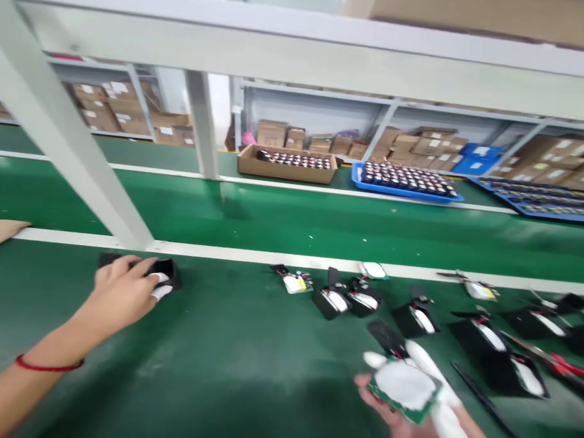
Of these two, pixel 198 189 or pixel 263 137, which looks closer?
pixel 198 189

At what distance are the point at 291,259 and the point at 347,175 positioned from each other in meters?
0.669

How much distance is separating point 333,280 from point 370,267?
142mm

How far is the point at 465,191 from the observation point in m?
0.956

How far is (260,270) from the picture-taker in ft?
1.343

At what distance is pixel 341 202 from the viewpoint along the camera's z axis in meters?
0.708

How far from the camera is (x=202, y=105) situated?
21.75 inches

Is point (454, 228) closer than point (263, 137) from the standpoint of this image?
Yes

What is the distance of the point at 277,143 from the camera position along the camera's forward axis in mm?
3088

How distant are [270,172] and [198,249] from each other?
1.707ft

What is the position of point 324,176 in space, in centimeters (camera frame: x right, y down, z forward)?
(13.1, -22.9, 81.6)

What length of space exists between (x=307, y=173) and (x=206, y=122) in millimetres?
414

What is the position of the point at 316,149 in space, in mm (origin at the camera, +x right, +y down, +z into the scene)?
(355, -1377, 3019)

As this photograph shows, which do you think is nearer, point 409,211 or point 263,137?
point 409,211

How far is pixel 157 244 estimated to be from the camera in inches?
17.01

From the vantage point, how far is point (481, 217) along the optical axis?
762mm

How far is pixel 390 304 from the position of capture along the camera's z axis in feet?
1.279

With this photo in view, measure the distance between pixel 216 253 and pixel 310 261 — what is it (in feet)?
0.685

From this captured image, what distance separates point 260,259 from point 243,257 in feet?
0.126

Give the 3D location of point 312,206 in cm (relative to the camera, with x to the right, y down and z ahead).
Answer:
(6.7, -5.6, 67.2)

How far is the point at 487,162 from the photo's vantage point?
10.533 feet
